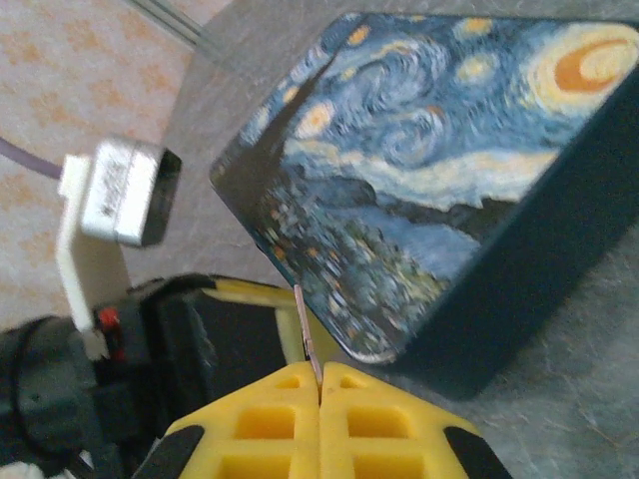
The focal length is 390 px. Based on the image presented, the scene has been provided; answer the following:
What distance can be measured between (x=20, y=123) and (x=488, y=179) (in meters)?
0.723

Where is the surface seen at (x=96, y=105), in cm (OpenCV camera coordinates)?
(-39.3, -22.7, 66.9)

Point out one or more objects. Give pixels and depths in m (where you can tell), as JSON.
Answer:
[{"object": "key", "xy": [304, 325]}, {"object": "box", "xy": [429, 170], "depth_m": 0.142}]

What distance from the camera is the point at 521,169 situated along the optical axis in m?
0.120

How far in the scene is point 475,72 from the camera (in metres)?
0.147

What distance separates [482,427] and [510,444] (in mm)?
13

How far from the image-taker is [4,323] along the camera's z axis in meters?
0.588

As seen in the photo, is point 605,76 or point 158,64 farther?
point 158,64

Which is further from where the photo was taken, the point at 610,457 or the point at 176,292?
the point at 176,292

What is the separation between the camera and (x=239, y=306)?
14.9 centimetres

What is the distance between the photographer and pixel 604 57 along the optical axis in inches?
4.54

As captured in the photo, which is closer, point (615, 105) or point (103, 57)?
point (615, 105)

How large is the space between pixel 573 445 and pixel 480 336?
0.187ft

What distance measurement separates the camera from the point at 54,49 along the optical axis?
0.627m

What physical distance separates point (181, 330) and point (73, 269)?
0.048 m

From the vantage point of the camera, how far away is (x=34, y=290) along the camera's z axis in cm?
61.3

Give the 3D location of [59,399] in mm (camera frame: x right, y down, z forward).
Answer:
(-101, 63, 148)

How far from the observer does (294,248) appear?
16.7 cm
